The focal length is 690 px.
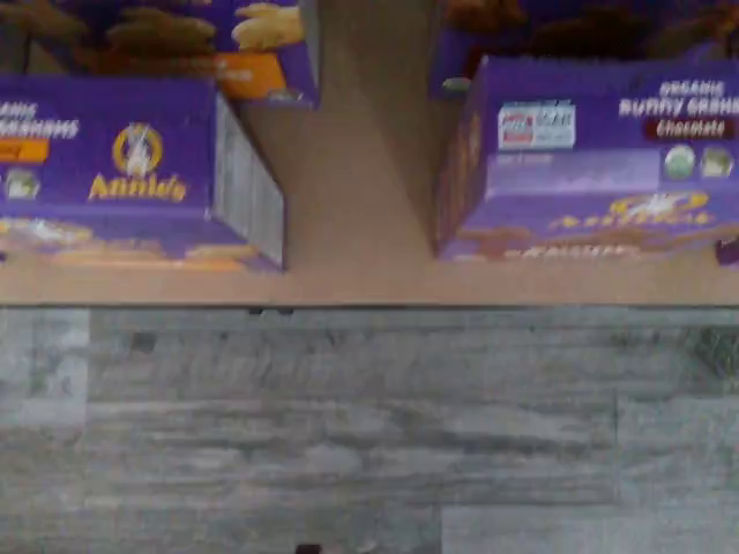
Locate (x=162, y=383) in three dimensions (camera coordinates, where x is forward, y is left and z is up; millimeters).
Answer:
(494, 154, -67)

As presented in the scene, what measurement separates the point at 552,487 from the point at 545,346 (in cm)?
9.8

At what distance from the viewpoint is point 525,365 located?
49.7 cm

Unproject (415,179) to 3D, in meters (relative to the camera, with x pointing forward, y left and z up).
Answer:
(0.436, -0.022, 0.069)

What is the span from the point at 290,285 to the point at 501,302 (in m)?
0.13

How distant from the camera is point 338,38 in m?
0.44

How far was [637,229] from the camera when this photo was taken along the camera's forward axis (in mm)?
309

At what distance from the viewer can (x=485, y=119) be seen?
9.25 inches

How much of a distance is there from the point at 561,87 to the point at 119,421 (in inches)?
15.34

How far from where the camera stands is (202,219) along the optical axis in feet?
0.79

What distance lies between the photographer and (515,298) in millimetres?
431

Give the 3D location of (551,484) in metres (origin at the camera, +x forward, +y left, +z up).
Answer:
(0.490, -0.120, -0.136)

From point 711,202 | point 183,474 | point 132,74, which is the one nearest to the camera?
point 711,202

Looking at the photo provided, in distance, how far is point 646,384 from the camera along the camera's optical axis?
0.50 meters

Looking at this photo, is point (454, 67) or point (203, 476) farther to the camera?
point (203, 476)

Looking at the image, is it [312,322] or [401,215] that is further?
[312,322]

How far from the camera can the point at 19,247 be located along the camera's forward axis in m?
0.30

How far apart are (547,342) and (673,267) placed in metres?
0.10

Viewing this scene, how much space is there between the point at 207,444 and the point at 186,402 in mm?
33

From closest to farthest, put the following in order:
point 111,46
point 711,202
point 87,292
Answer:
point 711,202
point 111,46
point 87,292

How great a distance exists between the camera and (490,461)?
49.1 cm

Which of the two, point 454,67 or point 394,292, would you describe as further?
point 394,292

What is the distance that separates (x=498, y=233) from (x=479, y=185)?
72 millimetres
